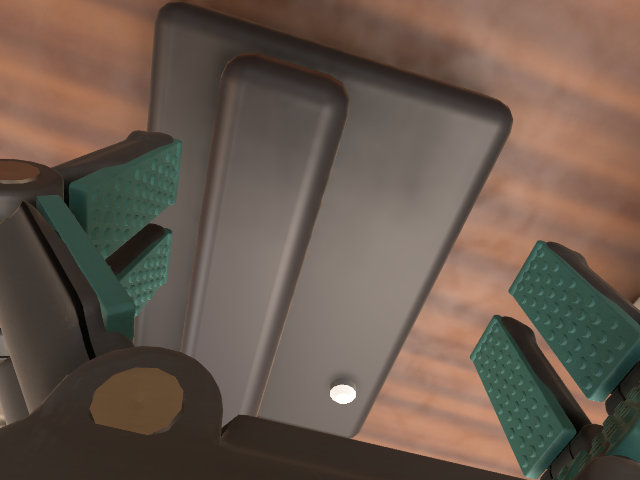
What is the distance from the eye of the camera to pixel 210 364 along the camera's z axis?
0.218m

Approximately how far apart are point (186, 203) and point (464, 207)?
0.490 ft

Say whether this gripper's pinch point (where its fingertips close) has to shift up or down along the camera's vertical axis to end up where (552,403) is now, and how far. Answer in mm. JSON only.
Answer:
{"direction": "down", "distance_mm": 36}

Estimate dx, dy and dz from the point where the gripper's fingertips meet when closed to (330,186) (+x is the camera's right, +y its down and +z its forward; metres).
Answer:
(-0.002, -0.035, 0.075)

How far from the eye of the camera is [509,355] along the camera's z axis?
0.121m

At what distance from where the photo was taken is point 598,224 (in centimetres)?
25.3

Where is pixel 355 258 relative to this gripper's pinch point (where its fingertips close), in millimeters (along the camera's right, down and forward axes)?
(13, 4, 94)

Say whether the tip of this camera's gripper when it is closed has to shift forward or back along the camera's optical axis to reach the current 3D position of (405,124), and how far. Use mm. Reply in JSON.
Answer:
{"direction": "forward", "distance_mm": 58}

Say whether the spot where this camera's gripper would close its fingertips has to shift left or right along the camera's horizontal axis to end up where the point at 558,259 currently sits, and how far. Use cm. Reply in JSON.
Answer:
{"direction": "right", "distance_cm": 6.1}

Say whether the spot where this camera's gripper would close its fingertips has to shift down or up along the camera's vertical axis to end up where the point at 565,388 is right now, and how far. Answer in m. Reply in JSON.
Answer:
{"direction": "down", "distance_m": 0.035}

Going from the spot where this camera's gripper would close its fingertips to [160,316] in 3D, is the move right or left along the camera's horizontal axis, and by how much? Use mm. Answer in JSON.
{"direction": "left", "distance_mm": 110}

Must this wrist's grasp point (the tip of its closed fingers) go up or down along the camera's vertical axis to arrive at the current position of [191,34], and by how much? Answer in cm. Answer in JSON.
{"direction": "up", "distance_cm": 9.9}

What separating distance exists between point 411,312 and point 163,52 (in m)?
0.192

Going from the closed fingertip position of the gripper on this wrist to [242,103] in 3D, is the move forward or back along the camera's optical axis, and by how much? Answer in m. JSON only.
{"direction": "forward", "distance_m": 0.024}

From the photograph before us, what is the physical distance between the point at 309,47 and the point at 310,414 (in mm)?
240

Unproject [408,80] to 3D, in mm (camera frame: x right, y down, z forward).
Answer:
(41, -75, 182)

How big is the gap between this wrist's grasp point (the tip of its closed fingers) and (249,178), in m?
0.063

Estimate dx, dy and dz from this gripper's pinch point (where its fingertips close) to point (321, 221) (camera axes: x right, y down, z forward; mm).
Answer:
(-7, -17, 84)

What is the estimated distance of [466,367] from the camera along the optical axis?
31.5 cm

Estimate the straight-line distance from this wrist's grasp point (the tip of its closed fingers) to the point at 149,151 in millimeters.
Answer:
66
